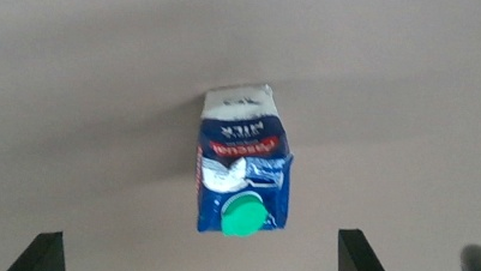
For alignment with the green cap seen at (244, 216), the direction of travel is right.
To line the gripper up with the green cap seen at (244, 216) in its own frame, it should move 2 centimetres right and 7 centimetres down.
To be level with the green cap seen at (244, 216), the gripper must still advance 17 centimetres.
